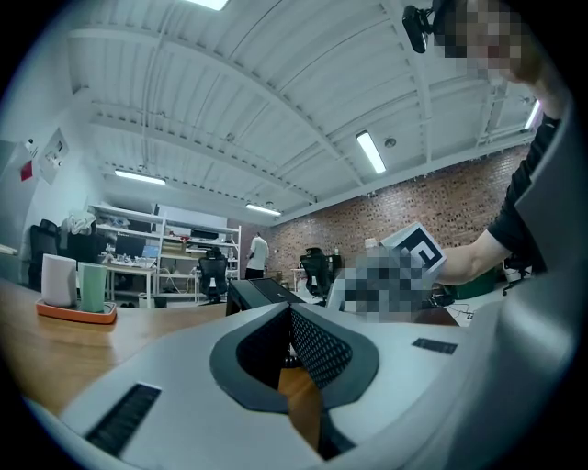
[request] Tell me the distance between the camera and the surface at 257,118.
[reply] 1.64 m
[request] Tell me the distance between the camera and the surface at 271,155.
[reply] 2.44 m
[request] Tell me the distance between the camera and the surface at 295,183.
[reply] 3.37 m
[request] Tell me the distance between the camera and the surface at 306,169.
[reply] 2.93 m
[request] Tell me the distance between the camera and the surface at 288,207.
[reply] 4.98 m
